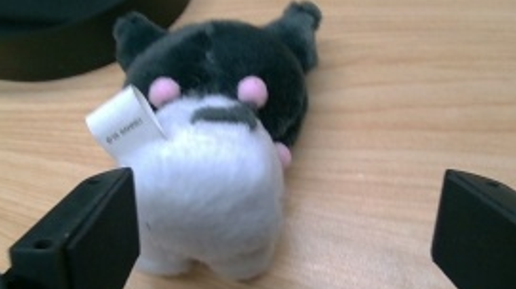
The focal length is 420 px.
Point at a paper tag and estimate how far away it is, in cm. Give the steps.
Location: (126, 122)
Edge pixels: (107, 102), (142, 147)
Size in the image = √((142 − 107)² + (147 − 102)²) = 57 px
Actual size ≈ 1.5 cm
Depth = focal length × actual size ÷ size in the image = 420 × 1.5 ÷ 57 = 11.1 cm
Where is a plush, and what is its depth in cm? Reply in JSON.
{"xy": [216, 154], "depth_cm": 11.1}
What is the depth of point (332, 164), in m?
0.166
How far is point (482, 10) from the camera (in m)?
0.210
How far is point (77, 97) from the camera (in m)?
0.217
